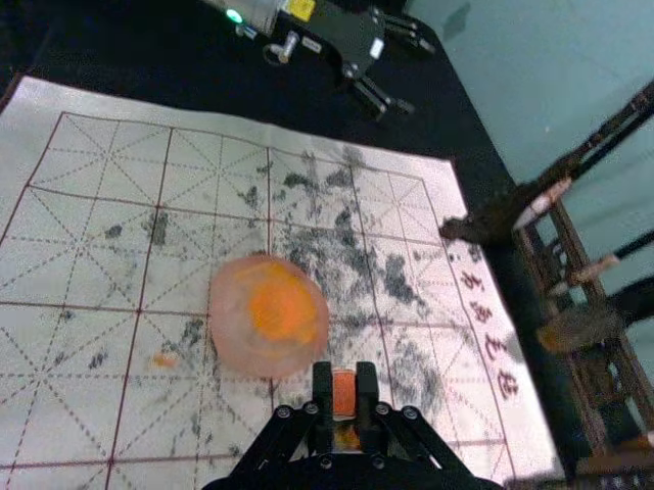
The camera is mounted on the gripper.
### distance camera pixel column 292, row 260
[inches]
about 14.4 inches

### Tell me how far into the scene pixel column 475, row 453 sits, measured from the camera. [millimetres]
about 317 millimetres

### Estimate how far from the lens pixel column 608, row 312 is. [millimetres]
about 280 millimetres

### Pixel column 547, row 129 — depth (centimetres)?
about 52.8 centimetres

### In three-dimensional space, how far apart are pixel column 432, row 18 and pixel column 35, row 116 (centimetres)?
about 73.3 centimetres

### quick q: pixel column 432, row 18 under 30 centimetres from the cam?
no

